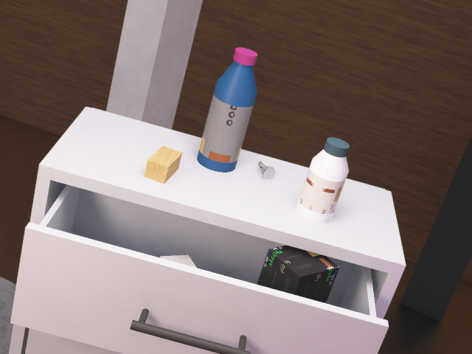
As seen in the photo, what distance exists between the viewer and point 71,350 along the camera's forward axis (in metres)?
1.04

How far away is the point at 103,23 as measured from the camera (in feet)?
12.74

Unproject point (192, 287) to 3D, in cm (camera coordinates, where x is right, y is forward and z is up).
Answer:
(-4.8, 86.0, -12.5)

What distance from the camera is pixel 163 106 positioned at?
8.583 ft

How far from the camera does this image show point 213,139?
1.03 meters

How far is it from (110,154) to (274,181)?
22.9cm

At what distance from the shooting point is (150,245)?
1.09 metres

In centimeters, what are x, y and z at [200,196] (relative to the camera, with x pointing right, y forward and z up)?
(-4.5, 97.4, -2.5)

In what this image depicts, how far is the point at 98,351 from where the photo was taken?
1.04 metres

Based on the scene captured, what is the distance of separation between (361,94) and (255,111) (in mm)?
539

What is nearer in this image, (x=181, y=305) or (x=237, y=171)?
(x=181, y=305)

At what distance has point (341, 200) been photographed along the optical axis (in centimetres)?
106.9

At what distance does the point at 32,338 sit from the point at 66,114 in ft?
10.52

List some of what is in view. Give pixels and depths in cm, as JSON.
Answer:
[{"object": "block", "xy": [163, 164], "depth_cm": 97.1}]

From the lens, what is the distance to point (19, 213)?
3408 mm

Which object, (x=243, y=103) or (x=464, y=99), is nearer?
(x=243, y=103)

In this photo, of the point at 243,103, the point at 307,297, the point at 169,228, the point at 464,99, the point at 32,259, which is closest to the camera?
the point at 32,259

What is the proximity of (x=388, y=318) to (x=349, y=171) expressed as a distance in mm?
799
